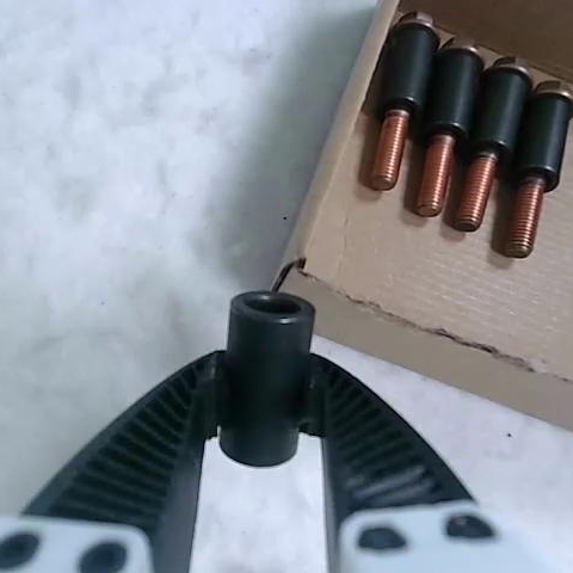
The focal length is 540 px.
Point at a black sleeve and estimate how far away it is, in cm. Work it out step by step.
Location: (266, 412)
Edges: (257, 466), (269, 291)
Apparent span = √((269 − 257)² + (466 − 291)²) = 175 px
Actual span ≈ 4.1 cm
Depth = focal length × actual span ÷ apparent span = 540 × 4.1 ÷ 175 = 12.7 cm
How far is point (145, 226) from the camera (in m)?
0.183
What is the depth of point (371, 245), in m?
0.193
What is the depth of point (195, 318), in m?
0.175
